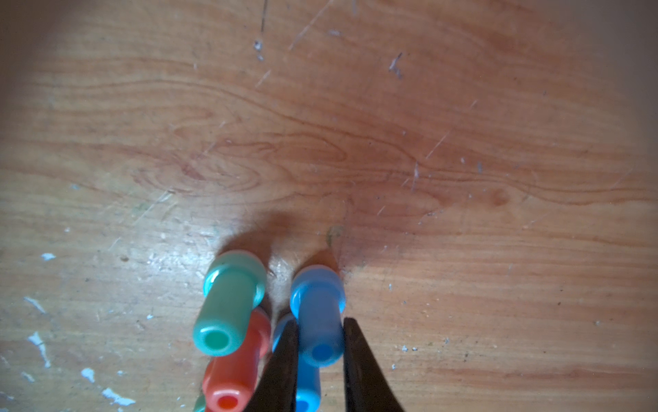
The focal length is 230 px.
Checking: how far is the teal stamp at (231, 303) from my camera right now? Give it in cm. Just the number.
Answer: 8.3
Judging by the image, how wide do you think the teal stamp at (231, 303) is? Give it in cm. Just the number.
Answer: 1.9
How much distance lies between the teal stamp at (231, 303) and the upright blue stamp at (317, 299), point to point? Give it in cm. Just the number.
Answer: 3.3
